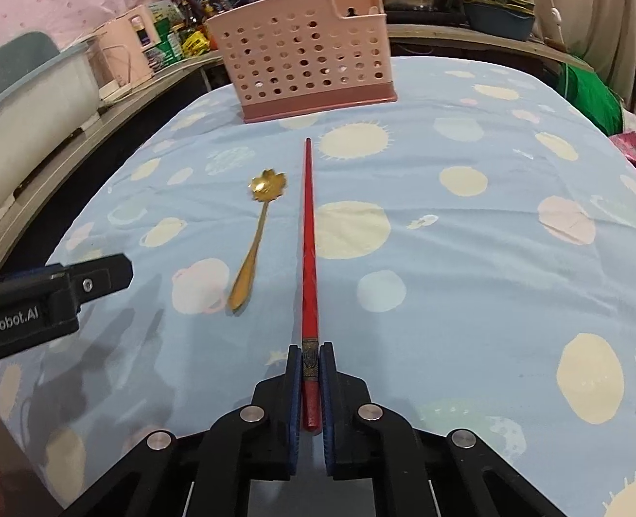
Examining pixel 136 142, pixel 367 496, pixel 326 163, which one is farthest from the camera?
pixel 136 142

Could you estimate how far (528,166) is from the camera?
7.37 inches

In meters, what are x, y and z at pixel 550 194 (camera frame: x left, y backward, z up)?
(-0.165, -0.164, 0.049)

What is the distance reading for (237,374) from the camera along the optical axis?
0.429 feet

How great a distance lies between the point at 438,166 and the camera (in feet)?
0.665

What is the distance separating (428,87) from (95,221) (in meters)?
0.428

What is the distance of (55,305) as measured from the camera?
0.069 m

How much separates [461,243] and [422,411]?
93 mm

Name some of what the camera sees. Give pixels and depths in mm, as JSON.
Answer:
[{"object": "gold flower-bowl spoon", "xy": [257, 236], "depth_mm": 191}, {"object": "pink perforated utensil holder", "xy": [310, 68], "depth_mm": 277}, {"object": "red chopstick", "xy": [309, 246], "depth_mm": 166}, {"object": "blue planet-print tablecloth", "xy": [481, 256], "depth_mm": 146}]

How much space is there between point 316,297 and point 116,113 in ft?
1.678

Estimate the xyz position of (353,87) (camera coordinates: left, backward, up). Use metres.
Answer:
(-0.039, -0.291, 0.188)

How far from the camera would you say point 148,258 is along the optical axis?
0.204m

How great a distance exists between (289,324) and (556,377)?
0.432 feet

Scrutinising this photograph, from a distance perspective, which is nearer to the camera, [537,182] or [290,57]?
[537,182]

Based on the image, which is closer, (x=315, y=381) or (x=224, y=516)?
(x=224, y=516)

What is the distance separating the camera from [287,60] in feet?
0.885

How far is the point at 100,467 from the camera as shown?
102 millimetres

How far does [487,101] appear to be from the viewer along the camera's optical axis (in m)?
0.273
